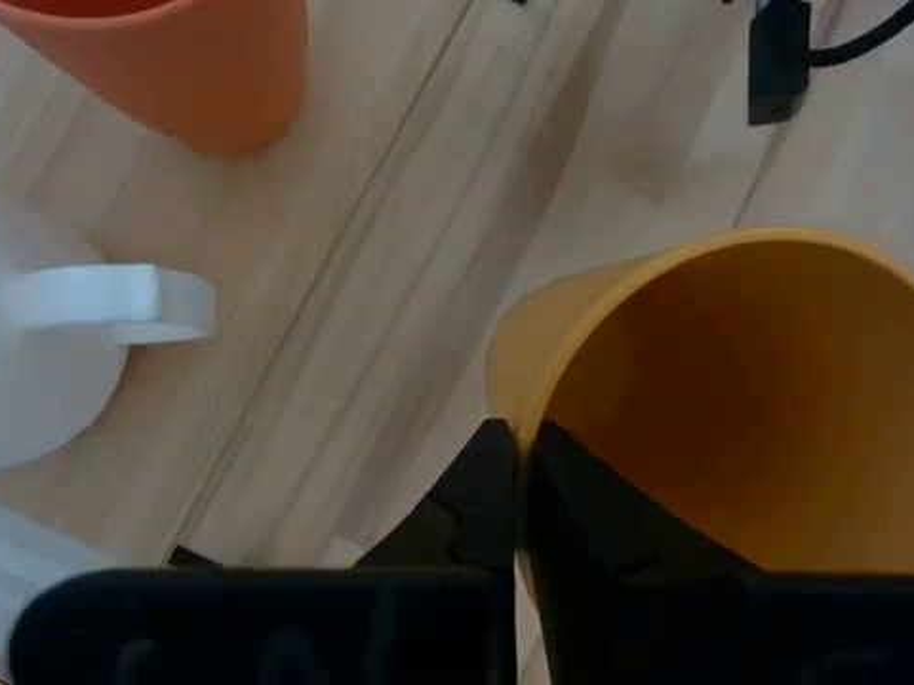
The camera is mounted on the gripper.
If you edit the photo so the mug seen at column 2, row 322 and the handle seen at column 147, row 301 trade places, would the mug seen at column 2, row 322 then be on the right or left of the handle seen at column 147, row 301?
right
Which is nearer the right edge of the frame, the handle seen at column 147, row 301 or the mug seen at column 2, row 322?
the handle
